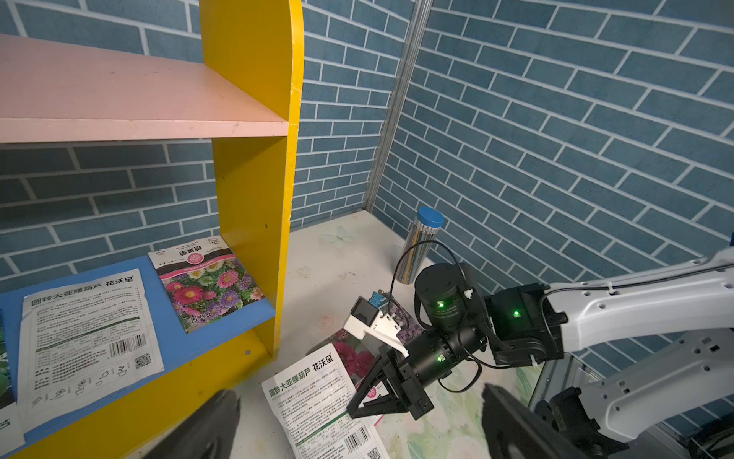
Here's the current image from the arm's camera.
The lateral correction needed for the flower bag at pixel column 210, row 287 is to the left.
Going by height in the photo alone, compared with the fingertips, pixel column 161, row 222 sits higher.
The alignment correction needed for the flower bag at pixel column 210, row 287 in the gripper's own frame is 23.0 cm left and 14.5 cm down.
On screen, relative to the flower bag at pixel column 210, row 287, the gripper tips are lower.
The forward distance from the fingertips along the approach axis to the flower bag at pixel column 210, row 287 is 26.7 cm.
